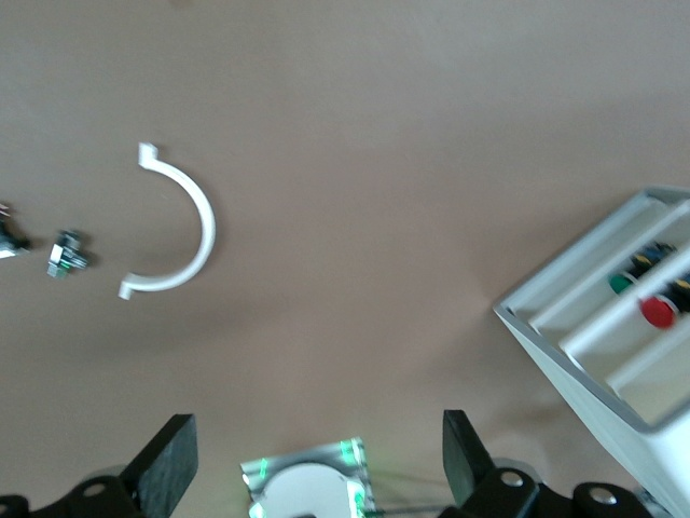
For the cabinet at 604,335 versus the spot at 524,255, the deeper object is the spot at 524,255.
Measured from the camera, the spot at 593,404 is 44.5 centimetres away.
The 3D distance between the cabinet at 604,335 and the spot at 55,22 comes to 68.8 centimetres.
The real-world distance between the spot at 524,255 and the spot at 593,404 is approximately 22.7 centimetres.
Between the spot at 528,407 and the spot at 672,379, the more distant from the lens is the spot at 528,407.
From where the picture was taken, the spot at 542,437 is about 72.1 centimetres away.
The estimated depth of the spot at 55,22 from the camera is 44.1 centimetres.
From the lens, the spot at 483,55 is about 50.7 centimetres away.
